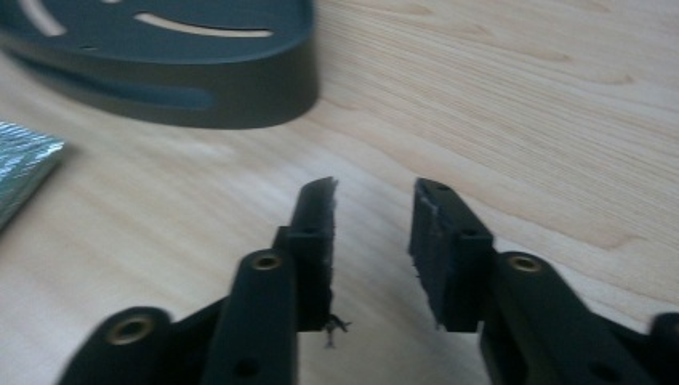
depth from camera for the surface at <564, 141>
I need it in centimeters. A rough figure will do. Tell me briefly.
=> It's 17 cm away.
How far does the surface at <578, 40> sit from the surface at <642, 111> in centimeters? A rough figure will do. Tell me briefly.
=> They're about 6 cm apart.
Estimate the camera's range to the surface at <130, 32>. I need it in centimeters. A rough figure will do. Tell me briefly.
=> 21 cm.
Checking: how far is the surface at <642, 93> from my camera right now in centimeters? A rough figure will do. Tell me briefly.
=> I'd estimate 19 cm.
Tell me: the surface at <407, 212> or the surface at <578, 40>, which is nearer the camera? Tell me briefly.
=> The surface at <407, 212>, by the look of it.
